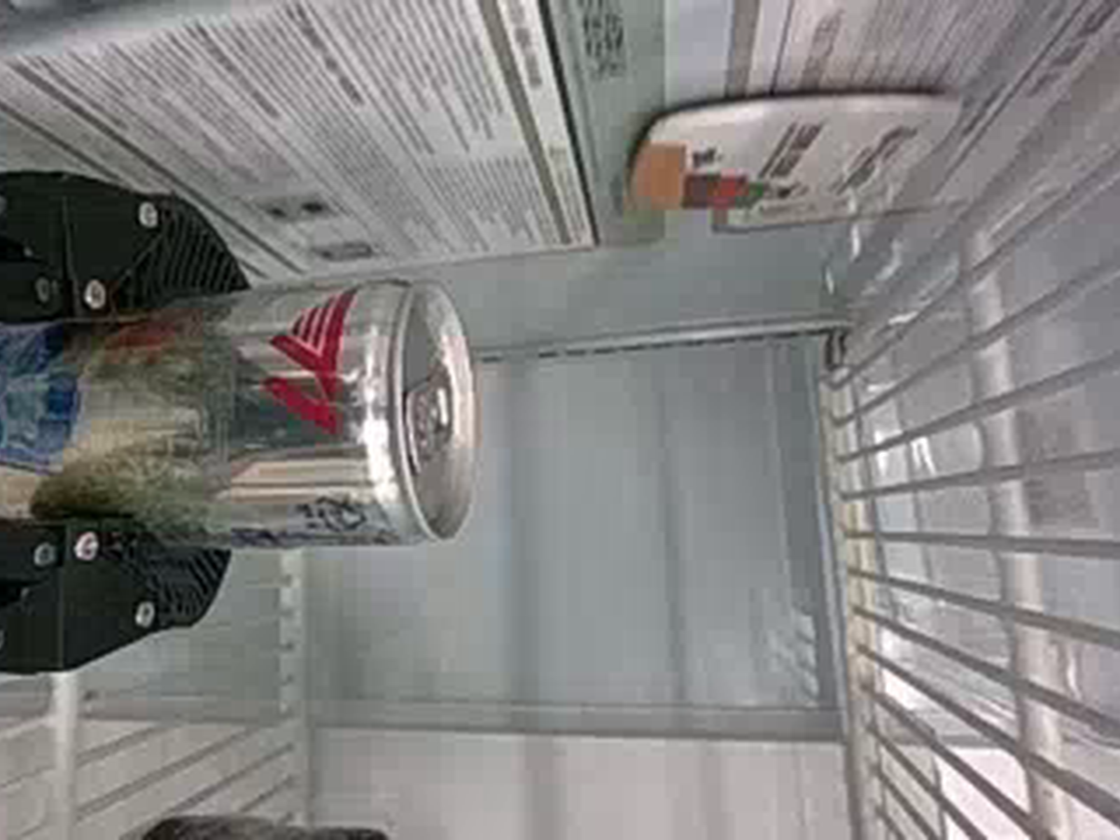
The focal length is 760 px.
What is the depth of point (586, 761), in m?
0.368
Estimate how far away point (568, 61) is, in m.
0.149
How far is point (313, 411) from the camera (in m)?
0.131
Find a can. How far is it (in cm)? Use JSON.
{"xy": [250, 418], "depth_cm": 12.9}
